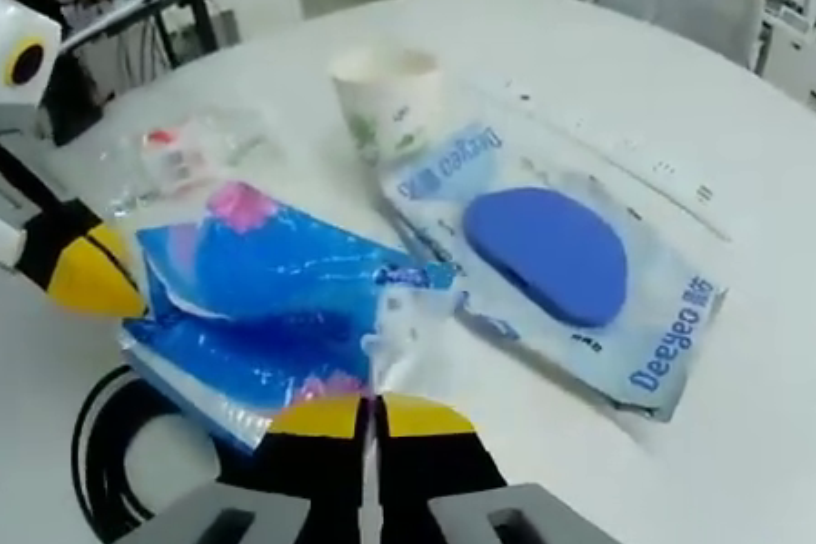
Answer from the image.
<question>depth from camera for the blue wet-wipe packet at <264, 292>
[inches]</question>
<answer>Its depth is about 6 in.</answer>
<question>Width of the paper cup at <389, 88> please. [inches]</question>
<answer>About 3 in across.</answer>
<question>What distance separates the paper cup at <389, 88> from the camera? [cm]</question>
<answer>It's roughly 22 cm from the lens.</answer>
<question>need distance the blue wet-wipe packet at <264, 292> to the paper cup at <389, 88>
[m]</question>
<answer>Somewhere around 0.14 m.</answer>
